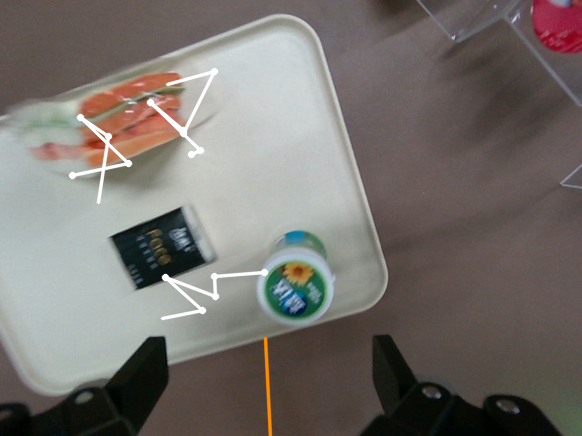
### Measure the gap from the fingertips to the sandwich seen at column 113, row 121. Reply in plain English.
Approximately 0.180m.

